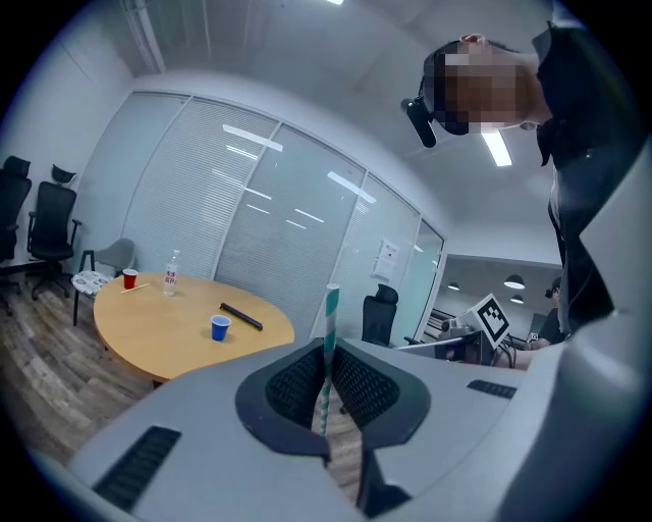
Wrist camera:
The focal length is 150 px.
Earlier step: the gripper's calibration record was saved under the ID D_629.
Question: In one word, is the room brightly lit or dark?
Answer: Bright

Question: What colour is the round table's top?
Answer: Light orange-brown

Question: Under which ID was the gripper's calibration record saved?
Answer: D_629

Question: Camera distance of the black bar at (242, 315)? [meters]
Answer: approximately 0.695 m

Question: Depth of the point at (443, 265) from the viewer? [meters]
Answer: approximately 2.480 m

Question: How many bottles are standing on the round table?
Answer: One

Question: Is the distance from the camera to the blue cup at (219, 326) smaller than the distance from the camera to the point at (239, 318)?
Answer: yes

